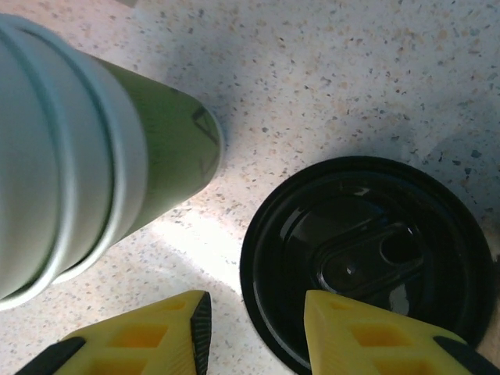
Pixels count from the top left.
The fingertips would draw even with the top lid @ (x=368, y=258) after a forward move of 0.026 metres.
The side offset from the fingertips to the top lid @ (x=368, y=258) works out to 0.043 metres to the right.
